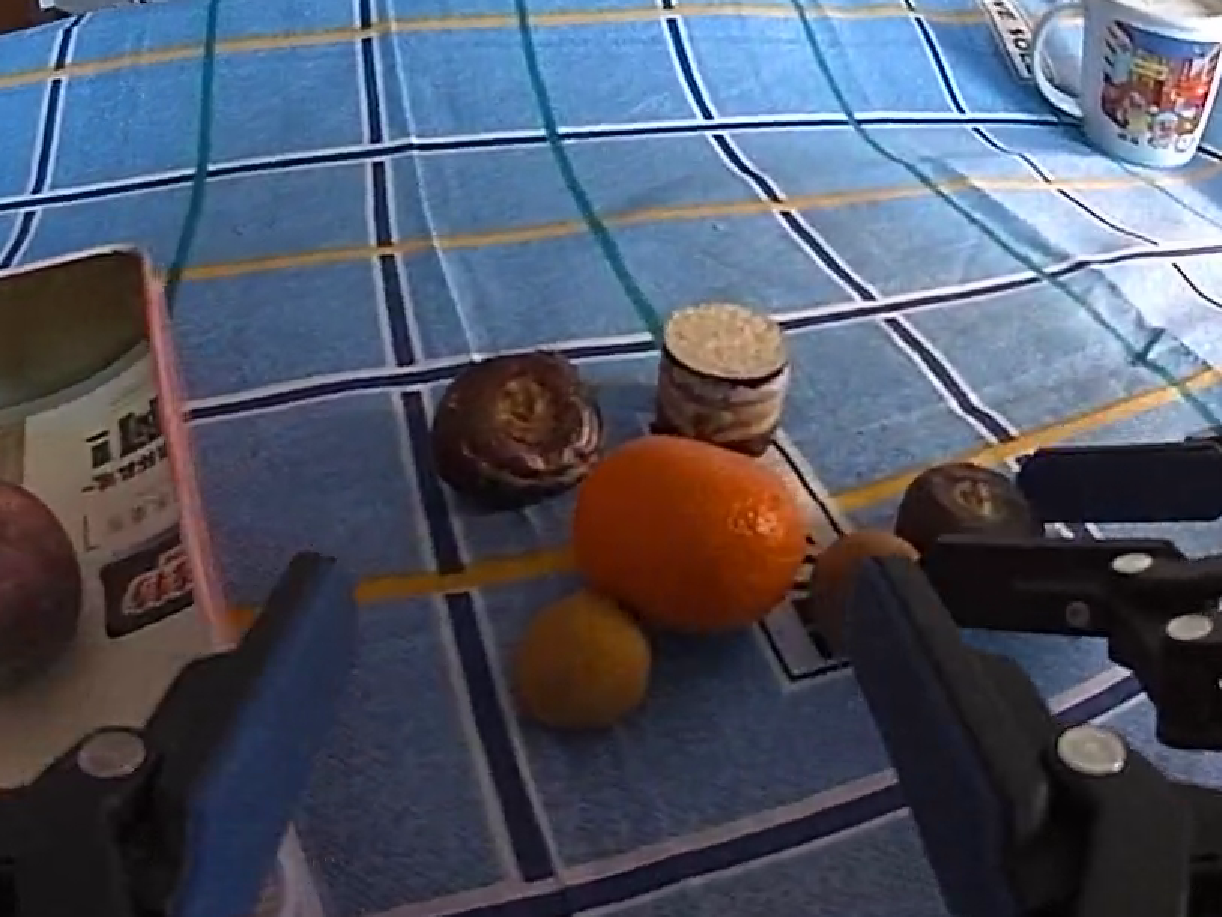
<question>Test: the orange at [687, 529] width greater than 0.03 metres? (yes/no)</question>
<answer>yes</answer>
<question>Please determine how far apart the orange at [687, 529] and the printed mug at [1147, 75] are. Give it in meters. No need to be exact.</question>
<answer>The distance is about 0.41 metres.</answer>
